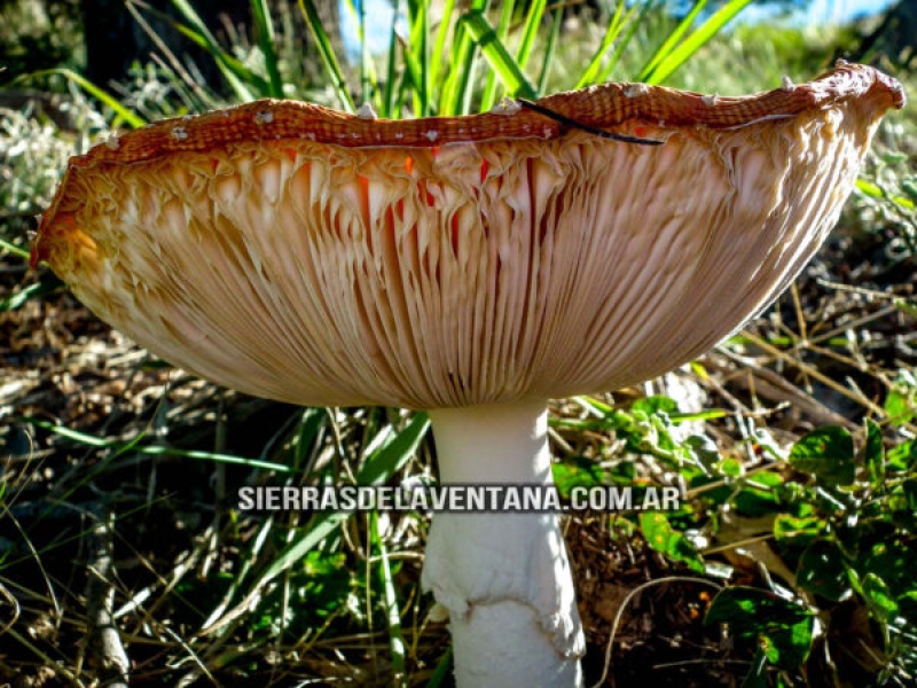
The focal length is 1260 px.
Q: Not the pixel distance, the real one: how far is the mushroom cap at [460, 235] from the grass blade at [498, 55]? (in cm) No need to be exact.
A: 10 cm.
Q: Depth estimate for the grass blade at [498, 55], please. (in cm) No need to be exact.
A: 31 cm.
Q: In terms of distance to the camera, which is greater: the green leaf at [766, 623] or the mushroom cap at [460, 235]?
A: The green leaf.
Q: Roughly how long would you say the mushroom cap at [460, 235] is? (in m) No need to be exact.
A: 0.15 m.
